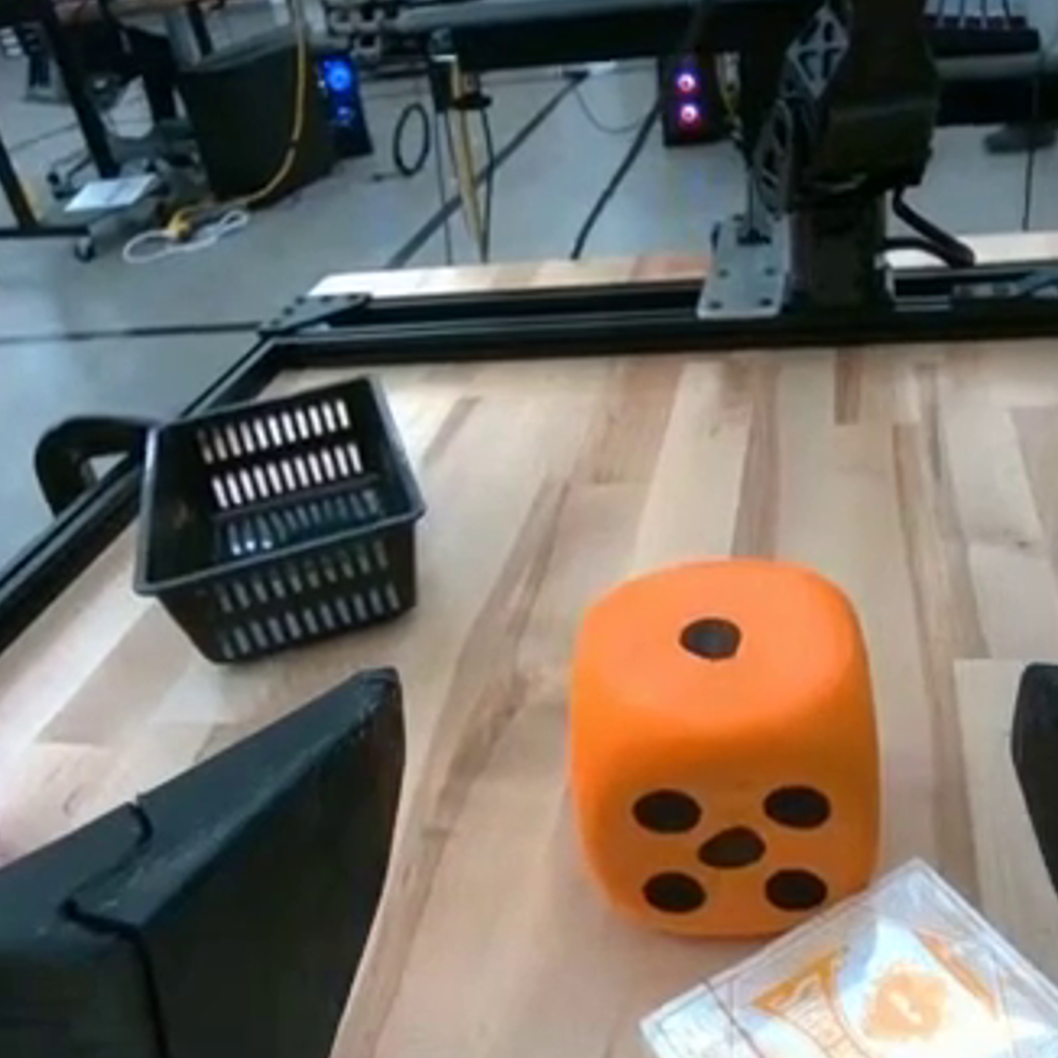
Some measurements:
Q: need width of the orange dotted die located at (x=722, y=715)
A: About 0.078 m, judging by the image.
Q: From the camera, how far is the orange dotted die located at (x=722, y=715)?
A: Roughly 0.262 m.
